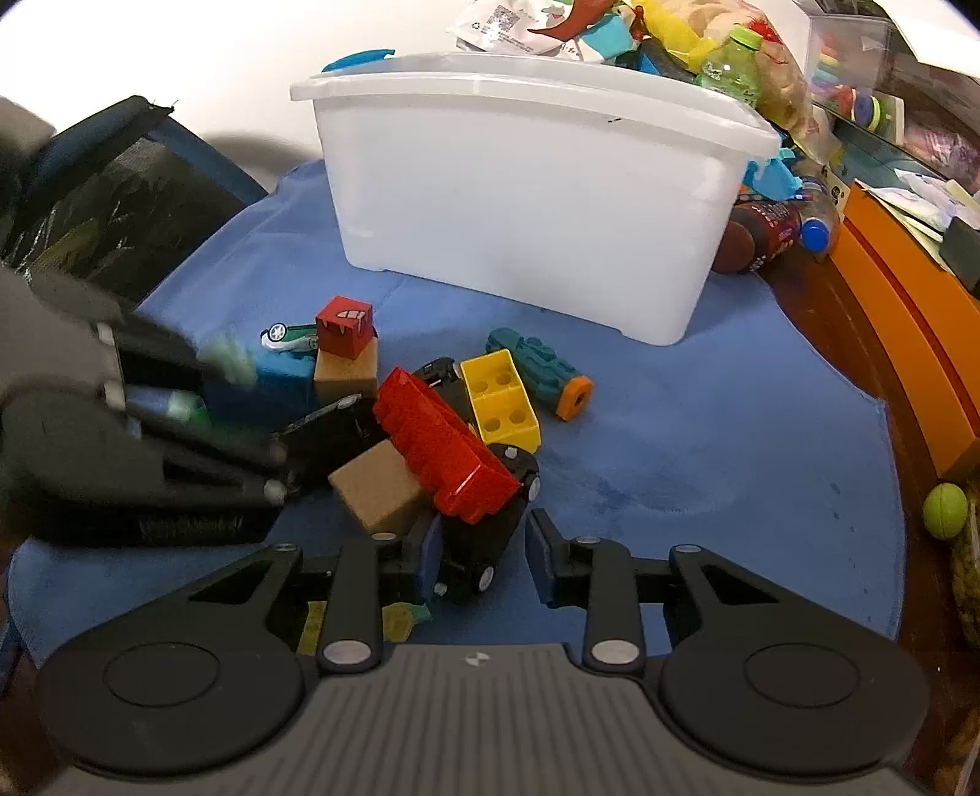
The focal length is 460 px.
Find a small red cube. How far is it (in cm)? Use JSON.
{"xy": [343, 325], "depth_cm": 19.5}
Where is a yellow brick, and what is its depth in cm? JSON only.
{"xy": [500, 397], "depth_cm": 20.0}
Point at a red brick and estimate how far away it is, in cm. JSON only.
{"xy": [448, 459], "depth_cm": 15.2}
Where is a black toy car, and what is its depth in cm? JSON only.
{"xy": [484, 544], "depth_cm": 14.5}
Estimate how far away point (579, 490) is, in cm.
19.5
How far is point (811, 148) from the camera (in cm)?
38.2
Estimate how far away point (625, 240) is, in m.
0.215
